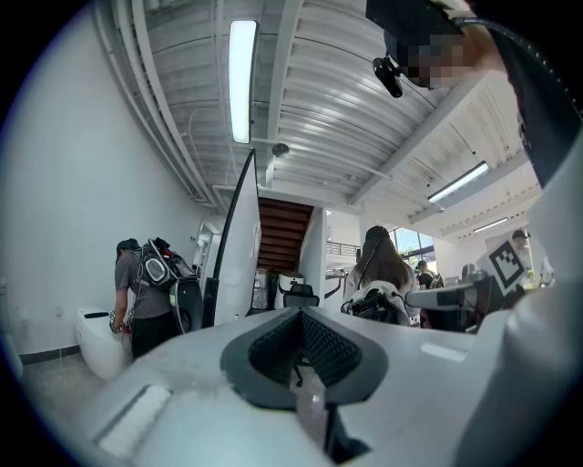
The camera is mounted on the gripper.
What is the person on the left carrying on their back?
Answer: A backpack-like piece of gear is on the person's back.
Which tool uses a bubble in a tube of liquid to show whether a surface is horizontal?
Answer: A spirit level
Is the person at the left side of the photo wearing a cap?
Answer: Yes, a dark cap.
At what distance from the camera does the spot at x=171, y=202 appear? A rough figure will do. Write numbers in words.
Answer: Seven feet.
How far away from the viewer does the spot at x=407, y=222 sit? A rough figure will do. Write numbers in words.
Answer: Nine feet.
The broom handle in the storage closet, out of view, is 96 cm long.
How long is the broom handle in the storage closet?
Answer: 96 cm
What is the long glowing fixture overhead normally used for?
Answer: It is used to light up the room.
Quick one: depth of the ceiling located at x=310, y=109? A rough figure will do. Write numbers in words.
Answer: Four feet.
